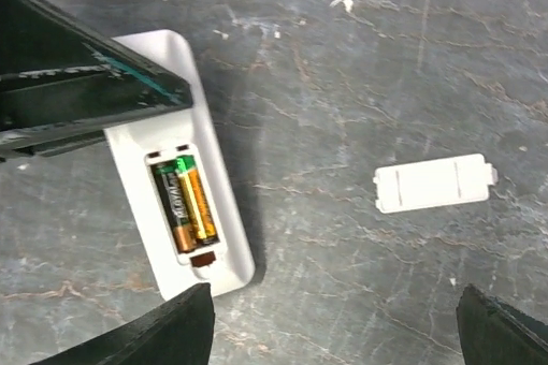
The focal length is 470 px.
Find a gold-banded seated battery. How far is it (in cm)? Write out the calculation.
Pixel: (186, 168)
Edge pixels: (184, 156), (208, 244)
Span in the image = sqrt((208 - 184)^2 + (244 - 156)^2) = 91 px
Real span ≈ 4.4 cm
Depth = focal length * real span / span in the image = 470 * 4.4 / 91 = 22.7 cm
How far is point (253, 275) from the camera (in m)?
0.246
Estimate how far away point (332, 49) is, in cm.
25.3
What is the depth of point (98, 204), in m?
0.277
